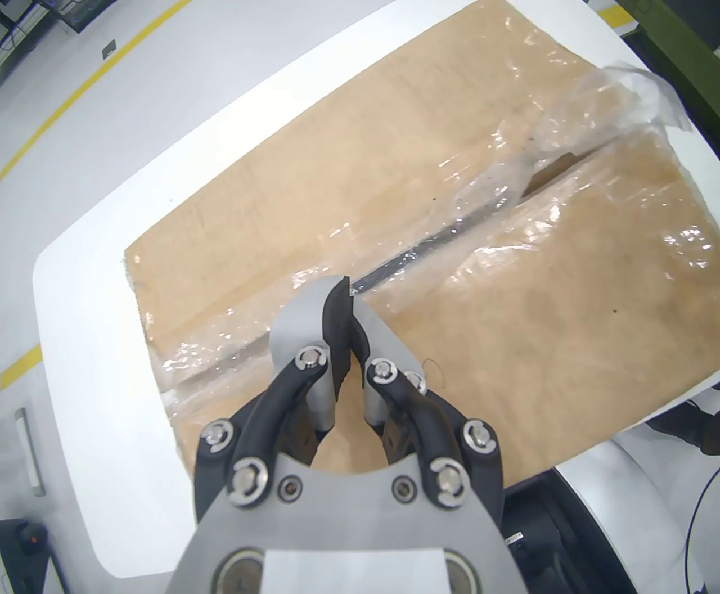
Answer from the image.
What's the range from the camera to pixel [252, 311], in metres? Around 0.162 m.
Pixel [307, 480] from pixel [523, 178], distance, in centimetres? Around 15.9 cm.
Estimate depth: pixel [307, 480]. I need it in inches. Around 2.4 in.
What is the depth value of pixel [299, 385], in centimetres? Around 8.0 cm.
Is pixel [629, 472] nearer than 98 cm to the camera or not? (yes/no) Yes.
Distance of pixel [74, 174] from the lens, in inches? Around 53.8 in.
